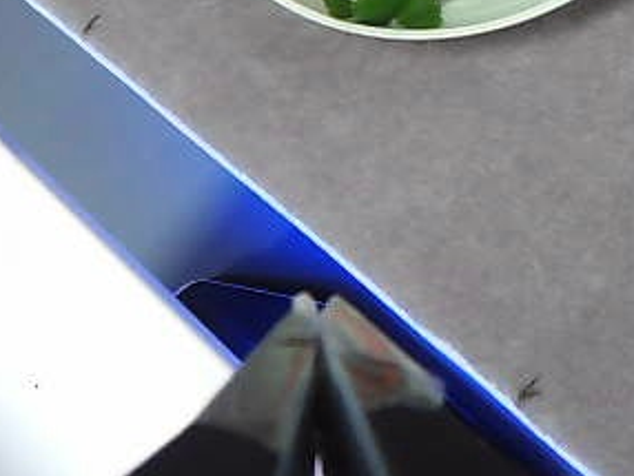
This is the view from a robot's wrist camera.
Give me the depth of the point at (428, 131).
35.0 centimeters
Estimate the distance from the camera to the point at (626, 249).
32.5 centimeters
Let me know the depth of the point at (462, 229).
34.1 centimeters
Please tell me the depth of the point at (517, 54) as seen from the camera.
34.7 centimeters
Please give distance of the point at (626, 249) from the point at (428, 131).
7.7 centimeters
